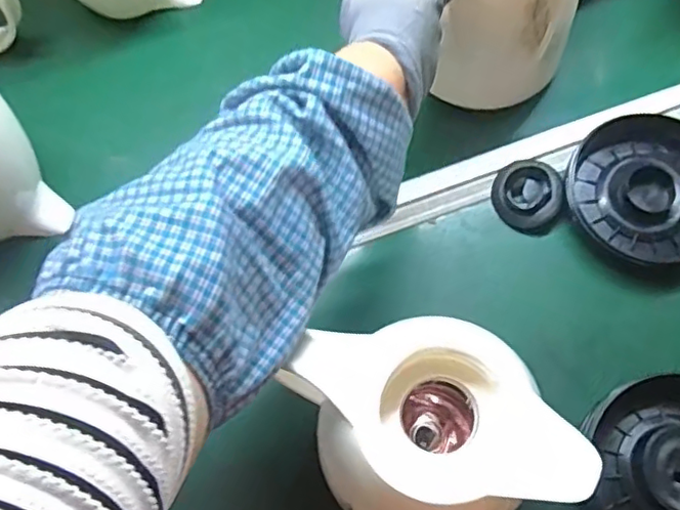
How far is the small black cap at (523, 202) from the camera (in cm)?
55.4
